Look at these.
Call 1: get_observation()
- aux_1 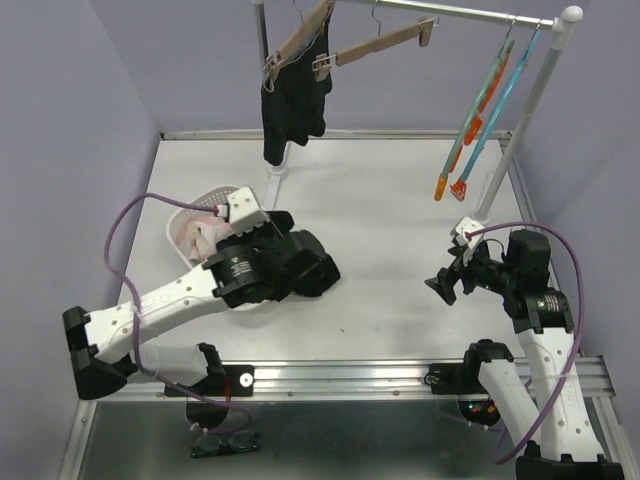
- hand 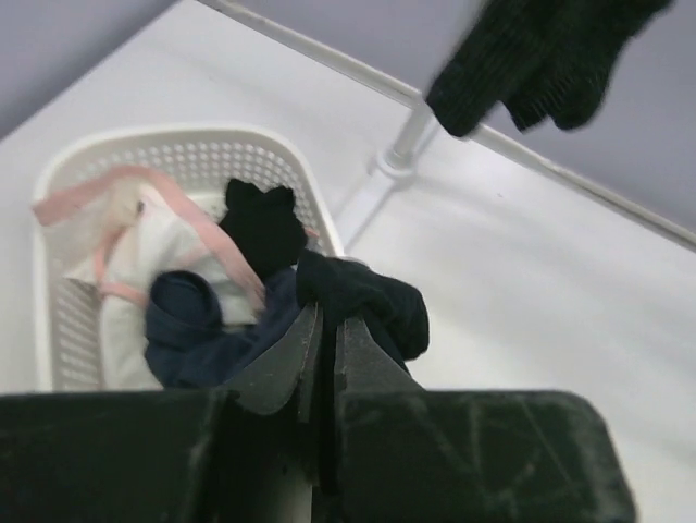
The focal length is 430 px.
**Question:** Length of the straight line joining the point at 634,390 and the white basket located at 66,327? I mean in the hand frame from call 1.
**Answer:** 601mm

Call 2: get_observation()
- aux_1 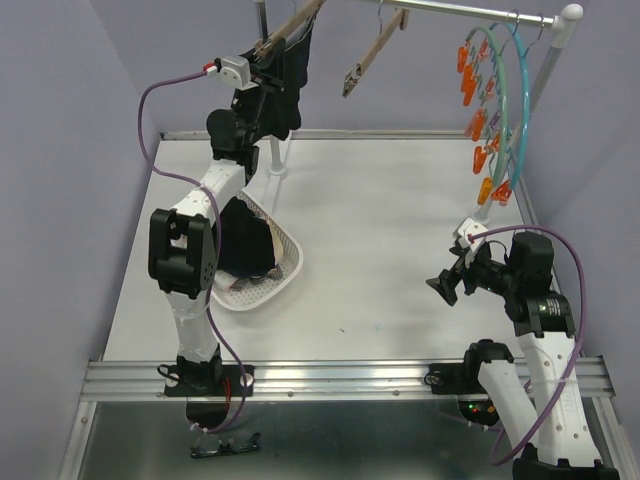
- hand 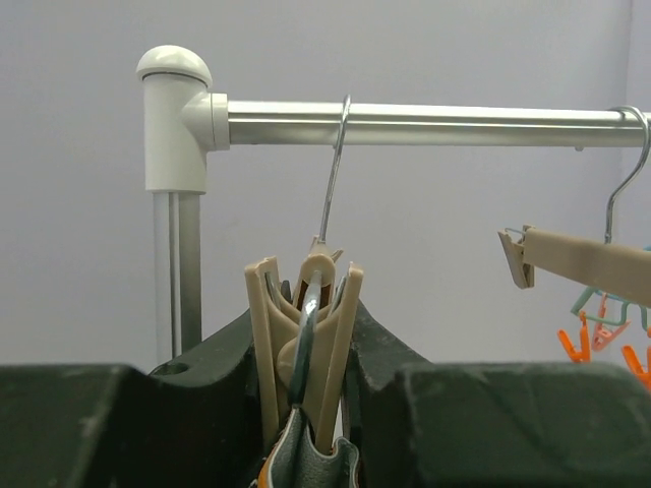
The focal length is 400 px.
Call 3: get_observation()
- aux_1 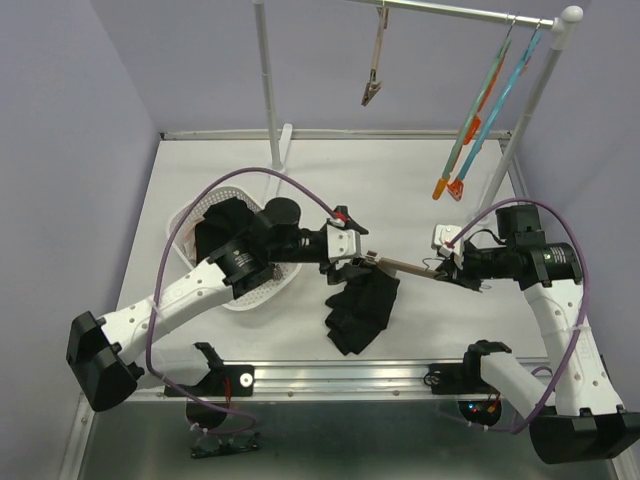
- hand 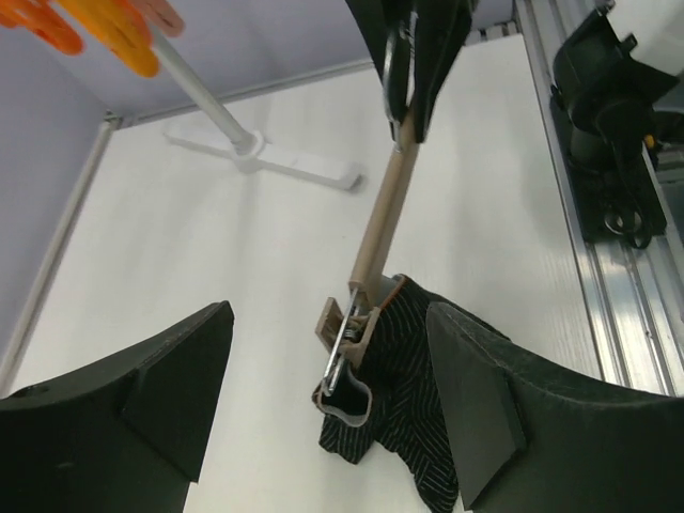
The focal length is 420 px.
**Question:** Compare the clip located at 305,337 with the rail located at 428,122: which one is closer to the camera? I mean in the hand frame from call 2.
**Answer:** the clip

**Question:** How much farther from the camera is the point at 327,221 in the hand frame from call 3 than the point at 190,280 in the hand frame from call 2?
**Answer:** 332mm

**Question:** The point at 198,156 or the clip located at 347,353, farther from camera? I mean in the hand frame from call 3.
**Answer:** the point at 198,156

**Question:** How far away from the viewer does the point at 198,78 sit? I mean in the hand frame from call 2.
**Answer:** 174mm

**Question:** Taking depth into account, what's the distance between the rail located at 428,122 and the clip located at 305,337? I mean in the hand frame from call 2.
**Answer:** 143mm

